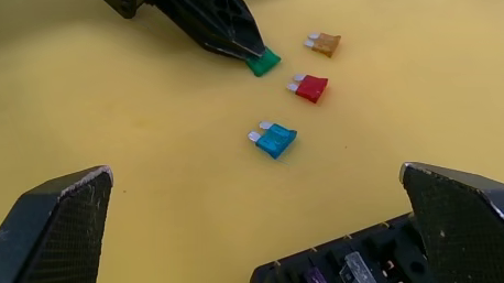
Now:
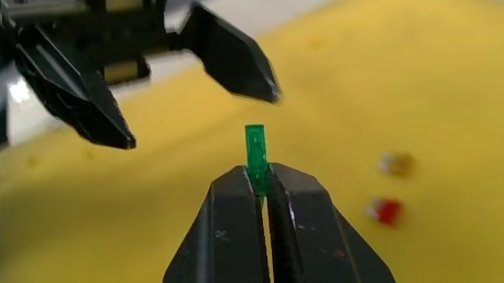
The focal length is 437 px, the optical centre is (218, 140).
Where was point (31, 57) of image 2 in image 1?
out of view
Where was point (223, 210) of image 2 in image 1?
on the gripper
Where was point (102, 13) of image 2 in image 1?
out of view
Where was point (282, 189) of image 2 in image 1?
on the gripper
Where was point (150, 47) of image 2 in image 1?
out of view
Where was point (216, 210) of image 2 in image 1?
on the gripper
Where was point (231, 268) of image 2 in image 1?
on the gripper
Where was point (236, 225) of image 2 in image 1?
on the gripper
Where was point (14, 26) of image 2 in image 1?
out of view
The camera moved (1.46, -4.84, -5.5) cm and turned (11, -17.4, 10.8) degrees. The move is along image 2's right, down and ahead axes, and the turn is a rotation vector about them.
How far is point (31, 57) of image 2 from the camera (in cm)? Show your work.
Match in image 1: out of view, so can't triangulate
Estimated depth ≈ 16.7 cm
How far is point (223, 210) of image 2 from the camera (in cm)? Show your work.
Match in image 1: it moves with the camera, so can't triangulate
Estimated depth ≈ 7.4 cm
